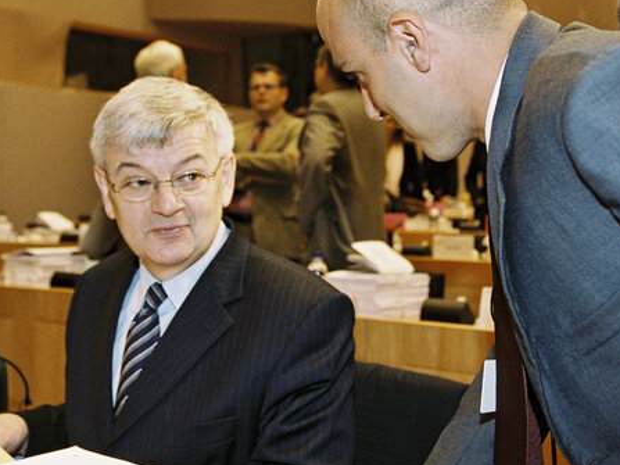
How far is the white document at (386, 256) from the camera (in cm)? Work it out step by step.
Edge pixels: (351, 244), (413, 273)
Physical span ≈ 22.4 cm
Span in the image = √((413 − 351)² + (273 − 244)²) = 68 px
Focal length ≈ 950 px
Distance = focal length × physical span / span in the image = 950 × 22.4 / 68 = 312.9 cm
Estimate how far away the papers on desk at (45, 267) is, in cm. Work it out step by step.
Edge pixels: (1, 269), (94, 264)
Physical span ≈ 39.3 cm
Span in the image = √((94 − 1)² + (269 − 264)²) = 93 px
Distance = focal length × physical span / span in the image = 950 × 39.3 / 93 = 401.5 cm
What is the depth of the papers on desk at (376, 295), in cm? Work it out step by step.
Edge pixels: (323, 277), (429, 280)
Physical span ≈ 34.3 cm
Span in the image = √((429 − 323)² + (280 − 277)²) = 106 px
Distance = focal length × physical span / span in the image = 950 × 34.3 / 106 = 307.4 cm
